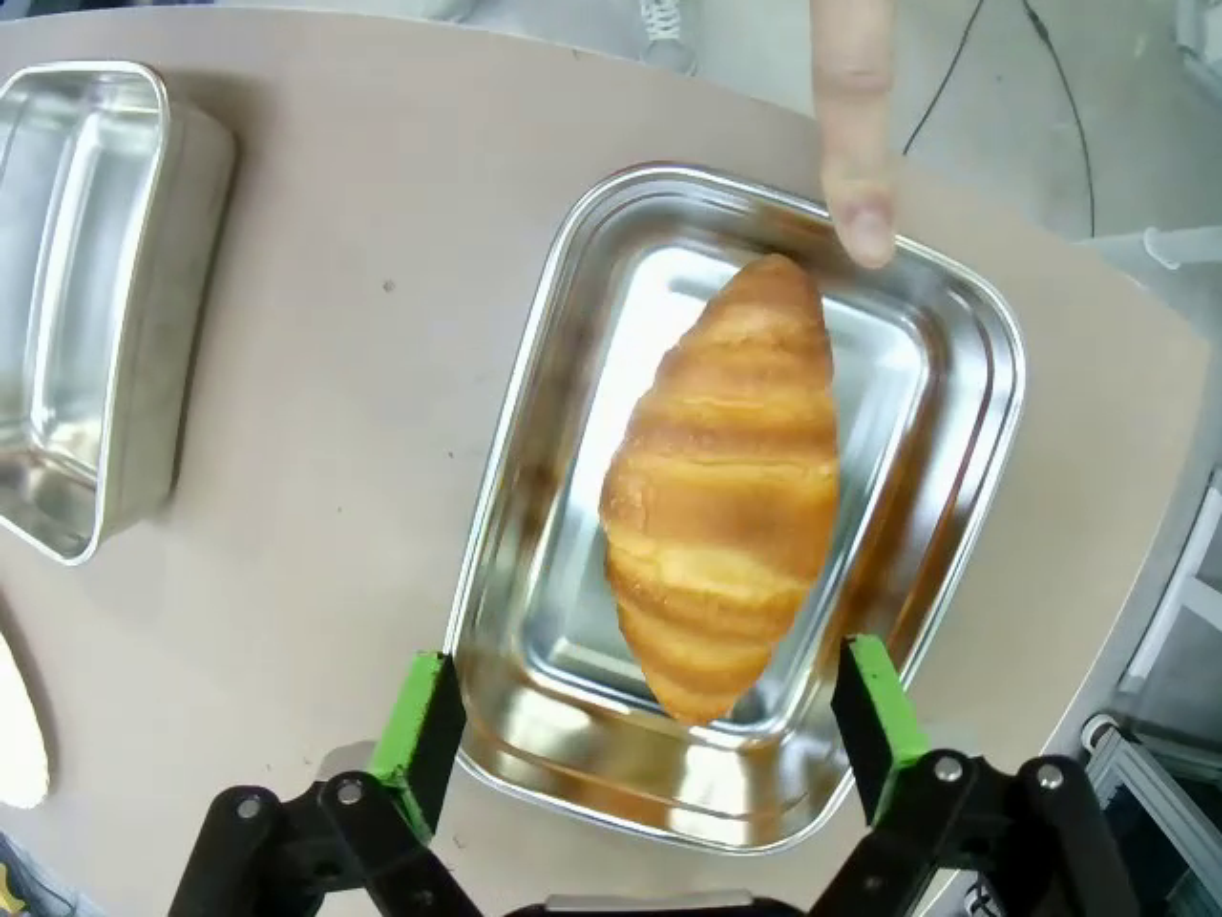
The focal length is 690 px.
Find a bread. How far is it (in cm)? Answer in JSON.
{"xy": [726, 488], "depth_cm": 17.8}
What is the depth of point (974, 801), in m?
0.086
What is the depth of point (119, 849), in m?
0.320
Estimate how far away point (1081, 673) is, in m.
0.227
